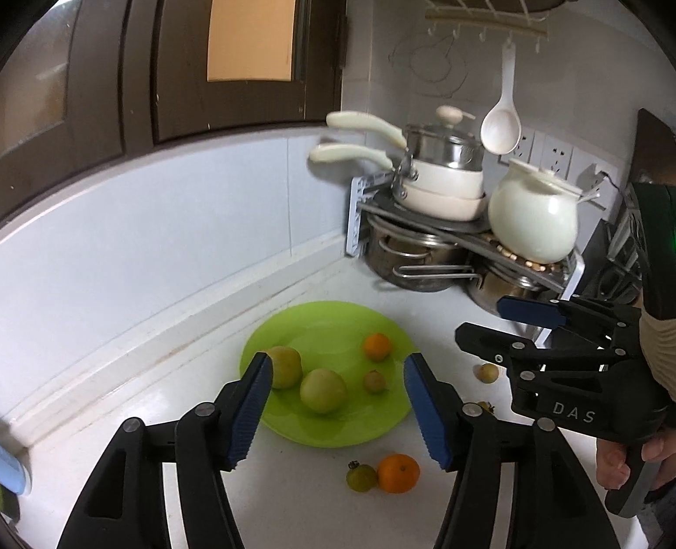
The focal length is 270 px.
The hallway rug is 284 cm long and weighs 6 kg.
What depth does the camera see the small yellow fruit near (489,372) at?
I'd say 297 millimetres.
How far does the ladle near (501,130) lie from the point of view of this shot?
Its depth is about 337 millimetres.
Say the depth of the white jar near (534,215).
283 millimetres.
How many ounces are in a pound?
16 ounces
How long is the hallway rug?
284 cm
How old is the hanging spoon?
Can't tell from the photo.
Which is at less depth: the green tomato near (361,476) or the lime-green plate near (337,318)?
The green tomato is closer.
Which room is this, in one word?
Kitchen
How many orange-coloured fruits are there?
There are two orange-coloured fruits.
